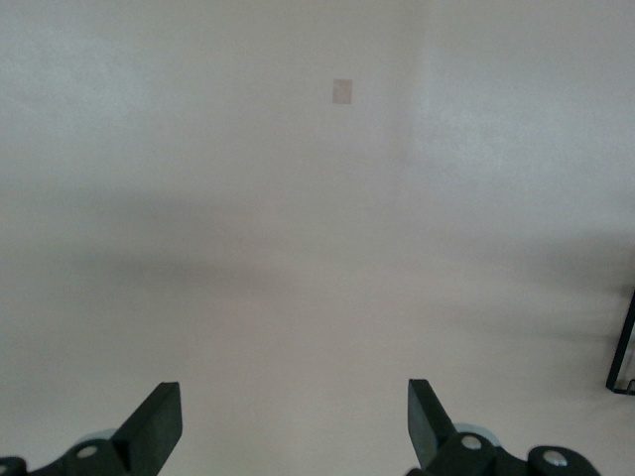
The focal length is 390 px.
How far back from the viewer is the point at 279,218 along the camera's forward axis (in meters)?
0.512

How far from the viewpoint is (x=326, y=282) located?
0.532 metres

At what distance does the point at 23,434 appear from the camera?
0.570m

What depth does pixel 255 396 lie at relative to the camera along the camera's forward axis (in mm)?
566

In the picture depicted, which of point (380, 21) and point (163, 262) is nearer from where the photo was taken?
point (380, 21)

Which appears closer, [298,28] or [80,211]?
[298,28]

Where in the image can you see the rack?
(623, 346)

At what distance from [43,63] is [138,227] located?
22.4cm

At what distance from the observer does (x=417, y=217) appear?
20.33 inches

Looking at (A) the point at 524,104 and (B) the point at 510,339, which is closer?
(A) the point at 524,104

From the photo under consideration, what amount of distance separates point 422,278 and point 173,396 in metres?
0.438

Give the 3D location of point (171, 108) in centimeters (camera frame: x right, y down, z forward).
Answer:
(-18.7, -16.8, 47.9)

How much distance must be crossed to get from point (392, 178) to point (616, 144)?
0.985ft

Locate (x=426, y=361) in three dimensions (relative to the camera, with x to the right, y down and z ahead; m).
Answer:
(0.155, 0.175, 0.562)

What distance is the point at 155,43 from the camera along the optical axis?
1.517 feet

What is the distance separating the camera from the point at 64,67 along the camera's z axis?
466 millimetres

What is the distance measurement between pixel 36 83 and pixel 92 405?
0.446m

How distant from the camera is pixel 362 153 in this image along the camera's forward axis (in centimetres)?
49.7
